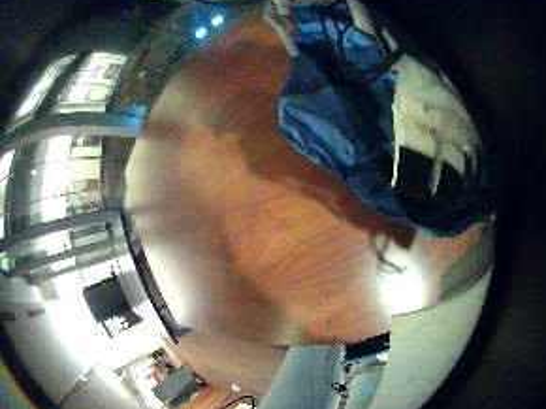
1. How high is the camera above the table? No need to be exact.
roughly 15 cm
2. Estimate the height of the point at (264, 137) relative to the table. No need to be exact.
roughly 0 cm
